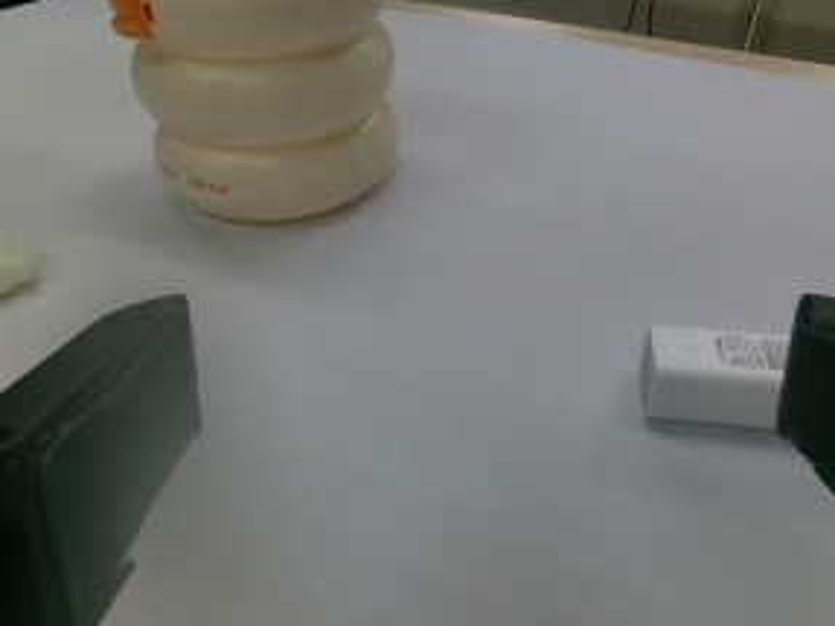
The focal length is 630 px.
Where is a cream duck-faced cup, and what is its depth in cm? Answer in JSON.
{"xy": [248, 7], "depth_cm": 19.8}
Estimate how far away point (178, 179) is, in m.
0.241
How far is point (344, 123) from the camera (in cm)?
23.6
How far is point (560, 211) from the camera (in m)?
0.257
